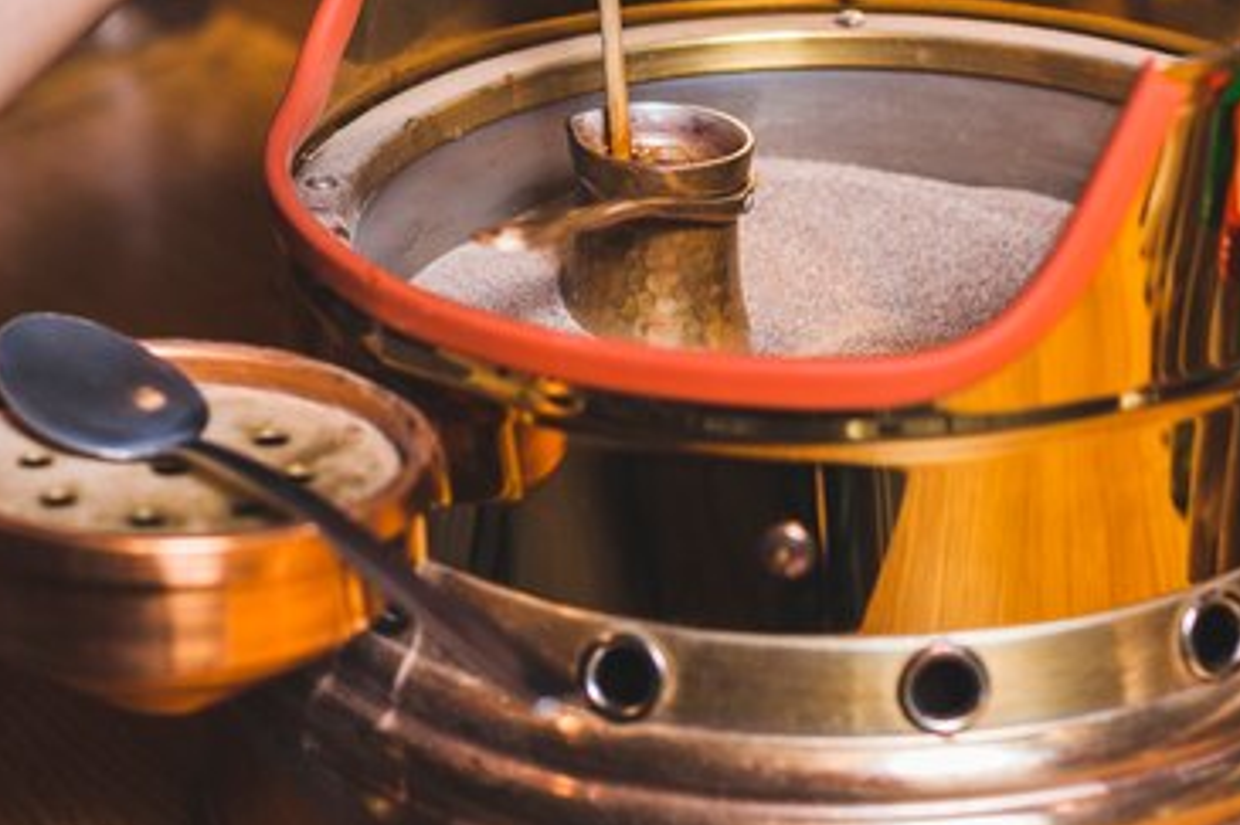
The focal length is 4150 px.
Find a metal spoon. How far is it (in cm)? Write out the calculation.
Pixel: (171, 422)
Endpoints: (1, 334), (558, 687)
Size in the image = √((558 − 1)² + (687 − 334)²) = 659 px
True size ≈ 15.9 cm
Distance from the camera = focal length × true size ÷ size in the image = 4150 × 15.9 ÷ 659 = 100.1 cm
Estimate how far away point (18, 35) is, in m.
1.023
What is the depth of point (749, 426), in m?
0.981
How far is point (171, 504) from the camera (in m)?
0.974
